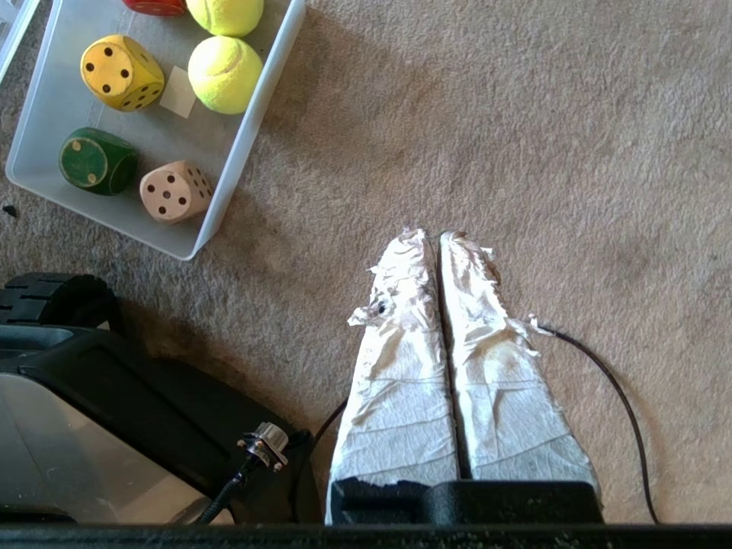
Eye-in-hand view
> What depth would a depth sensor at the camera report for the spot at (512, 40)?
Approx. 471 millimeters.
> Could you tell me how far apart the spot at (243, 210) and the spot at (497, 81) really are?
Approx. 290 millimeters.
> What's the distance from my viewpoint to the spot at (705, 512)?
Approx. 589 millimeters.
